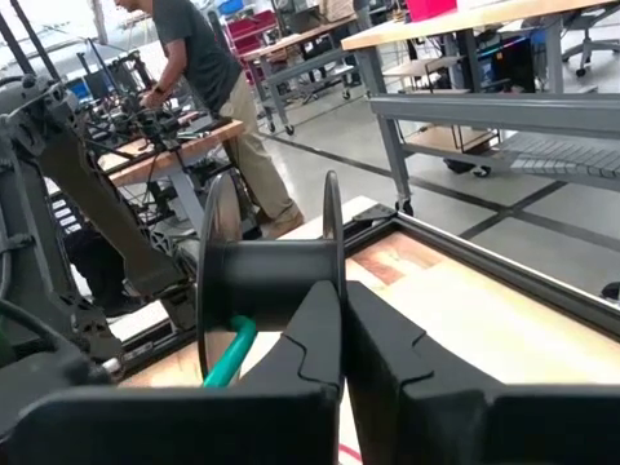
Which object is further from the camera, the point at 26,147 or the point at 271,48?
the point at 271,48

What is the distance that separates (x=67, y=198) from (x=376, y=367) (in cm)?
45.6

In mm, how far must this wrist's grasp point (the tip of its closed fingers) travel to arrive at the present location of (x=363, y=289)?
12

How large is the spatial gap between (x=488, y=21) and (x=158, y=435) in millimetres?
1421

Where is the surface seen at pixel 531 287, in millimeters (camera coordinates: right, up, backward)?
(252, -62, -484)

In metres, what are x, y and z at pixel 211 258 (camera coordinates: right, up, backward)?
(-0.027, -0.007, -0.115)

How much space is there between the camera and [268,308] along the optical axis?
0.119 m

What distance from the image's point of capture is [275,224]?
255.5cm

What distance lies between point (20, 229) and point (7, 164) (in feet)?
0.172

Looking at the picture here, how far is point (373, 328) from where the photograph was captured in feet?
0.258

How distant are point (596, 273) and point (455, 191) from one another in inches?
40.43

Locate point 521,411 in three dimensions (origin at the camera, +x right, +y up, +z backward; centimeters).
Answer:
(1.8, -1.5, -3.6)

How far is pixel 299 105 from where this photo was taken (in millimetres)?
5677

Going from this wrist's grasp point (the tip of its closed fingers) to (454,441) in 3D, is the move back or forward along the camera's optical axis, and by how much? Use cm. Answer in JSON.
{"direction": "back", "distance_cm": 6.4}

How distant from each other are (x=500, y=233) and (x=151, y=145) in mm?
1720

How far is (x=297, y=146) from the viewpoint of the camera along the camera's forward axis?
443.9 centimetres

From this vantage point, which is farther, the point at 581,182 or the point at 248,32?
the point at 248,32

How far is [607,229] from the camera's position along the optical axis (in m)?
1.778

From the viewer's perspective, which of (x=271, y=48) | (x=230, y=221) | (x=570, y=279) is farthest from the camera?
(x=271, y=48)

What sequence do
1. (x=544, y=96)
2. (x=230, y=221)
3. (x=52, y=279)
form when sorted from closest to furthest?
1. (x=230, y=221)
2. (x=52, y=279)
3. (x=544, y=96)

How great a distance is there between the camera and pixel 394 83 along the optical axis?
2037mm

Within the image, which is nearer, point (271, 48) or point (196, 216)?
point (196, 216)

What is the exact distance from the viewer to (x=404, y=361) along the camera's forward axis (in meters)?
0.067

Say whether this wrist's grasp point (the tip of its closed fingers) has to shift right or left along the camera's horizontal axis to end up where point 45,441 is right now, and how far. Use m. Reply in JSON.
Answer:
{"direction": "left", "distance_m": 0.029}

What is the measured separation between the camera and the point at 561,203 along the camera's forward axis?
2.058m

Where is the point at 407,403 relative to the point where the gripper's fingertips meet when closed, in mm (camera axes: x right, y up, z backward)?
(7, -6, 52)

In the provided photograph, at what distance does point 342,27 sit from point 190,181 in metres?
3.810
